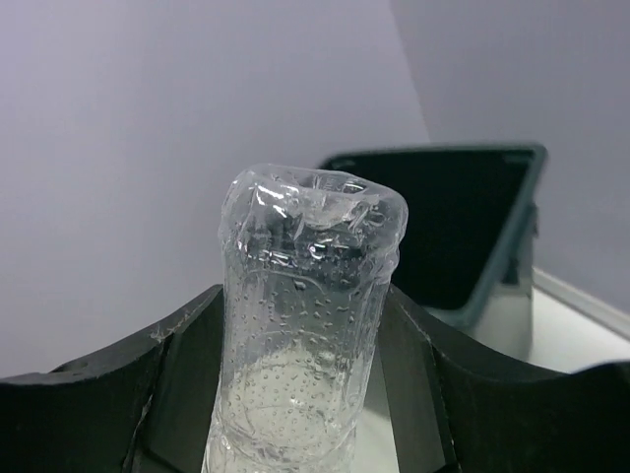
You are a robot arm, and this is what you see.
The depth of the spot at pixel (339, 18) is 62.7 centimeters.
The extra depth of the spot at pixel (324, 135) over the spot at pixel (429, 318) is 59.7 centimeters.
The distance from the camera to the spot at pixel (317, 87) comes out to 65.8 centimeters.
